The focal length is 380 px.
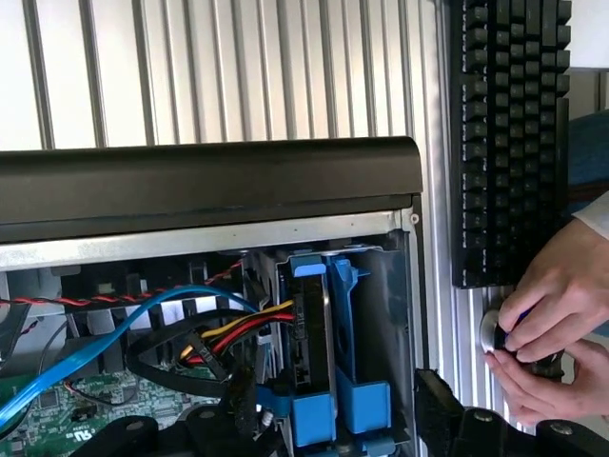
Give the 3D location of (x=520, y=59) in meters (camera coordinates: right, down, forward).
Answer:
(0.210, -0.168, 0.359)

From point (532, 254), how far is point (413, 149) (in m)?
0.27

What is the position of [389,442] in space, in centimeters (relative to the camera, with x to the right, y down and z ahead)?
(4.7, 11.4, 20.3)

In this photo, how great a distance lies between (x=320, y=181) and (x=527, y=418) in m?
0.39

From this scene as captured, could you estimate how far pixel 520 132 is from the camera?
0.36m

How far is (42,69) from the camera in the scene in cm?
29.5

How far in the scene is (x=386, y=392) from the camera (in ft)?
0.67

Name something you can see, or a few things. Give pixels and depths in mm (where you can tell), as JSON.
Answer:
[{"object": "table", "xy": [238, 67], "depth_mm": 332}, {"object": "dark drive", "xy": [313, 334], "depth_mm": 198}, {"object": "light blue cable", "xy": [95, 344]}]

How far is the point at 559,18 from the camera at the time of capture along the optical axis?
37.0 centimetres

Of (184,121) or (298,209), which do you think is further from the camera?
(184,121)

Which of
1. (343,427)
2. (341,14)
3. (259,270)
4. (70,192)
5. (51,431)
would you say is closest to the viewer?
(70,192)

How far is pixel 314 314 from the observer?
0.20 m

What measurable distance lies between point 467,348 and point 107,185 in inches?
15.28

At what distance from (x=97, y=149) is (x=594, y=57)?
1.720 ft

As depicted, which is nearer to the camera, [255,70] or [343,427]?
[343,427]

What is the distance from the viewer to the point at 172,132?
0.32 metres

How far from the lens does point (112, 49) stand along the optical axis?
30.6 centimetres

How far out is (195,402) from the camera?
0.32 meters
